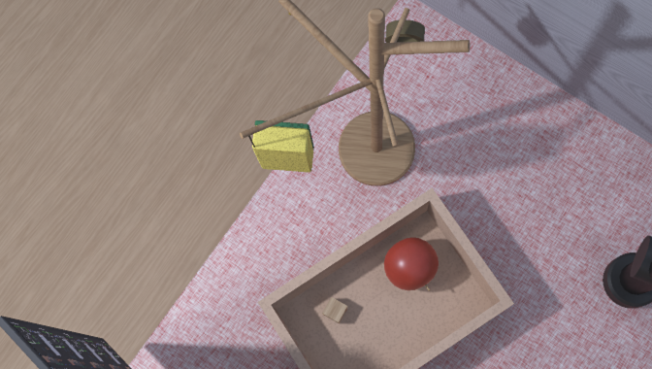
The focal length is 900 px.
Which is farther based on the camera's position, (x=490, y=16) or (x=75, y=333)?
(x=490, y=16)

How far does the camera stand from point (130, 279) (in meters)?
2.090

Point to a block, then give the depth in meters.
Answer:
[335, 310], 1.312 meters

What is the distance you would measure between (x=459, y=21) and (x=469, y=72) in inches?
3.25

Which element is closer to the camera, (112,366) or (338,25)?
(112,366)

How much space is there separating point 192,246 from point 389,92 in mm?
849

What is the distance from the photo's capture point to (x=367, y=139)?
4.549ft

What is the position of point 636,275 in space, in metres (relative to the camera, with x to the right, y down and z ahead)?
(0.399, 0.116, 1.155)

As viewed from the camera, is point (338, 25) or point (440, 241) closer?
point (440, 241)

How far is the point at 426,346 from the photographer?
1320 mm

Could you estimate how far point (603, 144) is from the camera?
4.523 feet

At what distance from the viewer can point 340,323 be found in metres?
1.334

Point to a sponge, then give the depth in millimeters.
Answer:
[284,147], 1065 millimeters

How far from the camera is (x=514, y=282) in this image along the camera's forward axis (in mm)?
1337

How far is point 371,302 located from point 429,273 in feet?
0.364

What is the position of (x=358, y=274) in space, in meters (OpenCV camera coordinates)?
(0.049, 0.135, 1.350)

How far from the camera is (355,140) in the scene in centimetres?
138.7

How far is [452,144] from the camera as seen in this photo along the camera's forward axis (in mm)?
1392

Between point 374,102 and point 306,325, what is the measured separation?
0.378 metres
